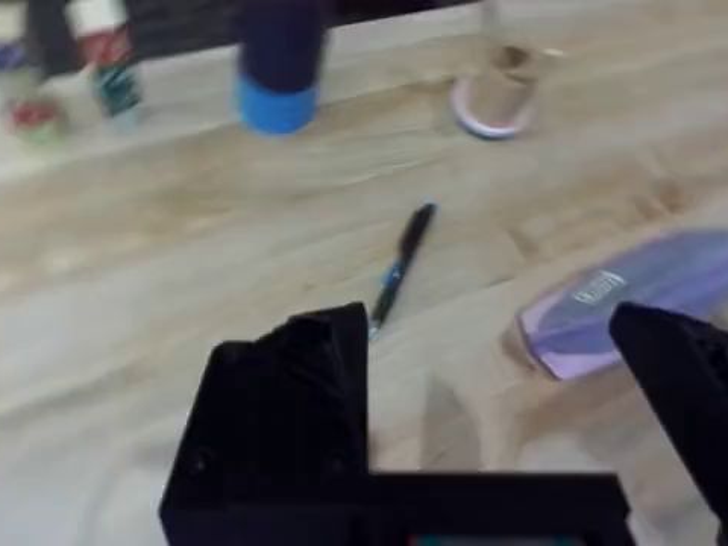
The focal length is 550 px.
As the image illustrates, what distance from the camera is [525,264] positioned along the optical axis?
20.56 inches

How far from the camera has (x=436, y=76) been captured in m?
0.58

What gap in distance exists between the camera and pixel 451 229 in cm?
52.1

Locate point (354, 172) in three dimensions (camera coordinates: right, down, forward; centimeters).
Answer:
(-0.9, -9.6, 52.5)

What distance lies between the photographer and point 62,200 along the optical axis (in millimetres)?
464

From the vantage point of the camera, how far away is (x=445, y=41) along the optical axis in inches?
23.82

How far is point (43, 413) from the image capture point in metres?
0.41

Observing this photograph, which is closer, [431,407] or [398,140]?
[431,407]

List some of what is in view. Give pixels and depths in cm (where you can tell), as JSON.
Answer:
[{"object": "pen", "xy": [399, 269], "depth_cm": 49.1}, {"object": "bag", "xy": [642, 296]}, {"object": "blue cup", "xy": [281, 69], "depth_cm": 44.9}]

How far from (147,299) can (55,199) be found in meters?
0.12

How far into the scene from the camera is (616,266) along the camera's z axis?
1.563 feet

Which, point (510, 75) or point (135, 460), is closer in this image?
point (135, 460)

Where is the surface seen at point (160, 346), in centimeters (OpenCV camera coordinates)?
(-16.1, 5.8, 43.7)

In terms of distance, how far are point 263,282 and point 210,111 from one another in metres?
0.18

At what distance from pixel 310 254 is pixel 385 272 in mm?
69

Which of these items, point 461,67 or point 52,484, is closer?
point 52,484

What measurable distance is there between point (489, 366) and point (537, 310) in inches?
2.59

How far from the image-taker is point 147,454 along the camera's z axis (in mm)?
407
